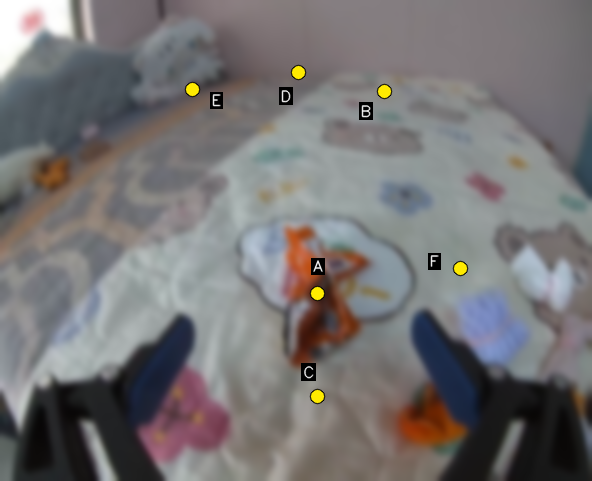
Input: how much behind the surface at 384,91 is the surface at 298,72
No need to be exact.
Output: The gap is 505mm.
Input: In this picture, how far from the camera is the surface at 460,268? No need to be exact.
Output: The surface at 460,268 sits about 251mm away.
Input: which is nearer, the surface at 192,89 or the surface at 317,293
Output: The surface at 317,293 is the nearer one.
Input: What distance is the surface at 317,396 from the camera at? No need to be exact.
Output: That's 174mm.
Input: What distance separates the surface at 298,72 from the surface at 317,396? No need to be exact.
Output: My estimate is 1718mm.
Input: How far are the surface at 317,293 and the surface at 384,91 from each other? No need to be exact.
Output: Just about 1042mm.
